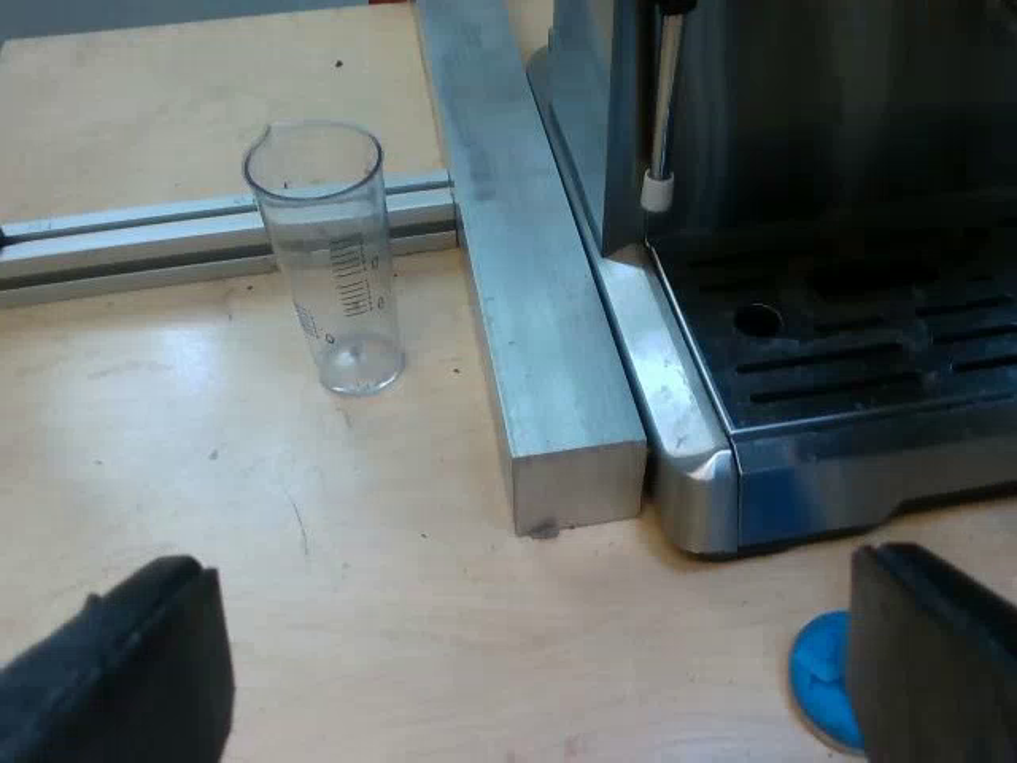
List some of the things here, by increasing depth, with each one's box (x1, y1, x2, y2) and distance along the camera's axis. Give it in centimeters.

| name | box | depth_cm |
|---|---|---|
| blue round object | [788, 610, 863, 753] | 33.1 |
| silver metal bar | [650, 14, 683, 180] | 33.3 |
| silver metal bar | [416, 0, 647, 534] | 34.9 |
| clear plastic measuring cup | [243, 121, 404, 394] | 39.6 |
| espresso machine | [529, 0, 1017, 556] | 42.0 |
| silver metal bar | [0, 173, 458, 307] | 47.9 |
| silver metal bar | [0, 170, 450, 245] | 48.6 |

